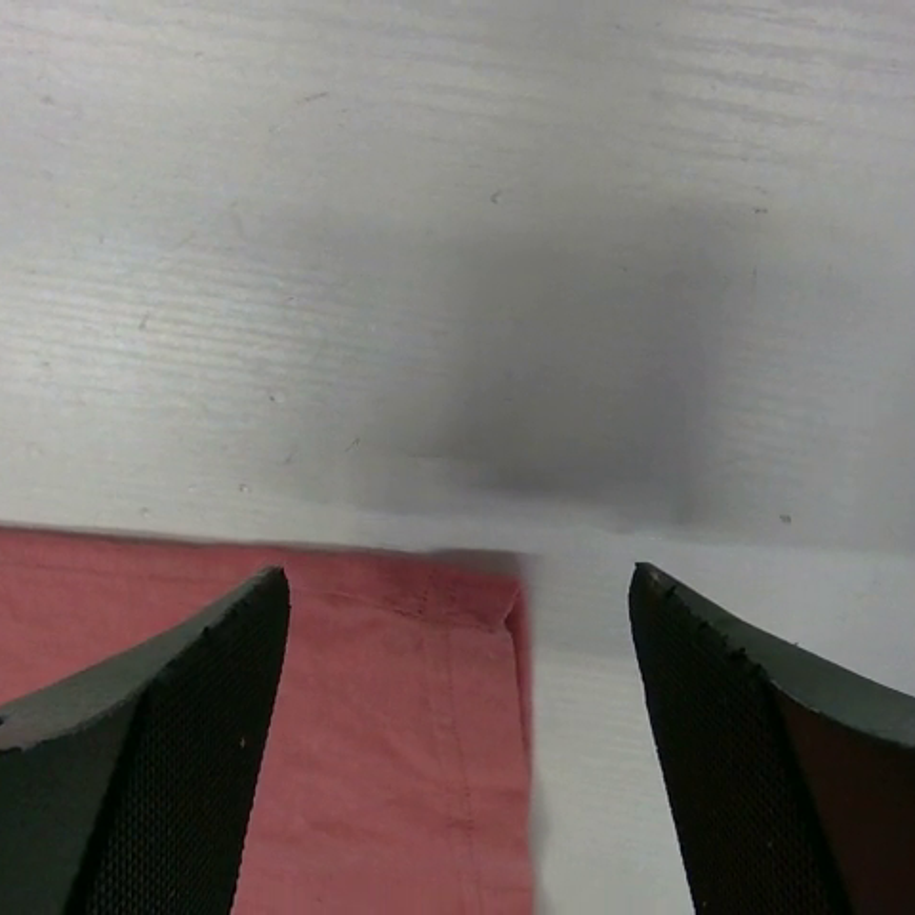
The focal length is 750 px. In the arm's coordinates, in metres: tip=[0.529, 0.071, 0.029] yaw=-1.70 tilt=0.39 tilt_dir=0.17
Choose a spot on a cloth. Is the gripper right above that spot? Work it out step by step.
Cloth: at (389, 809)
Spot straight below the gripper: (469, 514)
Error right in the image ~ -0.023 m
Error up in the image ~ -0.102 m
Image right, in the arm's axes = (cos(yaw), sin(yaw)) = (cos(-1.70), sin(-1.70)) = (-0.129, -0.992)
Image up, in the arm's axes = (-sin(yaw), cos(yaw)) = (0.992, -0.129)
Move = error right * image right + error up * image up = -0.023 * (-0.129, -0.992) + (-0.102) * (0.992, -0.129) = (-0.098, 0.036) m
New position = tip + move = (0.529, 0.071) + (-0.098, 0.036) = (0.431, 0.107) m
Length of the move = sqrt((-0.098)**2 + 0.036**2) = 0.104 m
Lined up (within 0.02 m)? 0.104 >= 0.02, so no
